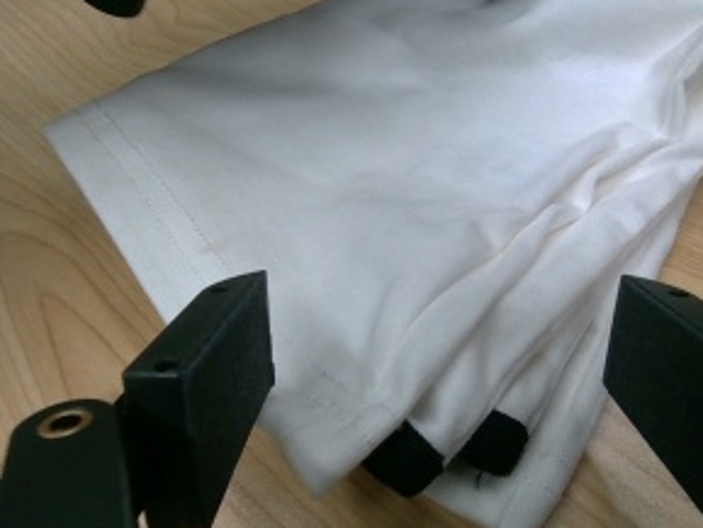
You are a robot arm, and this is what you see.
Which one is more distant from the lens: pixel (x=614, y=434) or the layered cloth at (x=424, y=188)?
The layered cloth at (x=424, y=188)
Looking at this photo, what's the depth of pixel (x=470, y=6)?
7.5 inches
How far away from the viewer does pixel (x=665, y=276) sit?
5.0 inches
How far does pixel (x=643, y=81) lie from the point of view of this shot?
6.2 inches
